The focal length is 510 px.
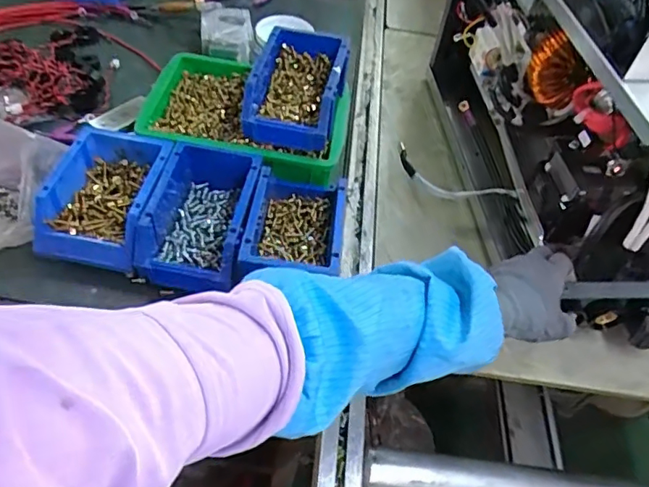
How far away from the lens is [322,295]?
33.8cm

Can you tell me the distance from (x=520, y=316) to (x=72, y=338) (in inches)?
14.80

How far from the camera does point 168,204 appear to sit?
62.3cm

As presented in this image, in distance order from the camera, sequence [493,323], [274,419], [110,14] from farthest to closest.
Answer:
[110,14] > [493,323] > [274,419]

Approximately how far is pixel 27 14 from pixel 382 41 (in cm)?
62.8

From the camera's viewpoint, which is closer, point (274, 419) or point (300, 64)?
point (274, 419)

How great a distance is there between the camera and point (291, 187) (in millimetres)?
627

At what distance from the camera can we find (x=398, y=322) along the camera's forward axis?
368 millimetres

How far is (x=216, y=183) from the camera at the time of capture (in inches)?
25.15

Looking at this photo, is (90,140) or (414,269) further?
(90,140)

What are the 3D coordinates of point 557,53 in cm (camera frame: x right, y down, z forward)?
(26.6, -21.7, 59.4)

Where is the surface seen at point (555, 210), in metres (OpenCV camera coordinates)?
(0.276, -0.039, 0.621)

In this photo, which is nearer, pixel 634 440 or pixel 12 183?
pixel 12 183

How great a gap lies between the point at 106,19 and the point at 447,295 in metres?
0.800

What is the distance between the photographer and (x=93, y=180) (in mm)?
601

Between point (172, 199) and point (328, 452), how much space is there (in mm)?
345

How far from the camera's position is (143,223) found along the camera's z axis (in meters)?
0.527

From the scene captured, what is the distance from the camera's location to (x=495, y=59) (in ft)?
2.247

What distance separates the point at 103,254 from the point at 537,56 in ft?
1.783

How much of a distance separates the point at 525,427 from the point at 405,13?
84.1 centimetres

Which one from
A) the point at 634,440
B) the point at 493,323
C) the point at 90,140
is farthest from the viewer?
the point at 634,440

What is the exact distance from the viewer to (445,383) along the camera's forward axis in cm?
97.8

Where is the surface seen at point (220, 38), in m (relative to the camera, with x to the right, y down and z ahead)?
(-0.155, -0.307, 0.763)
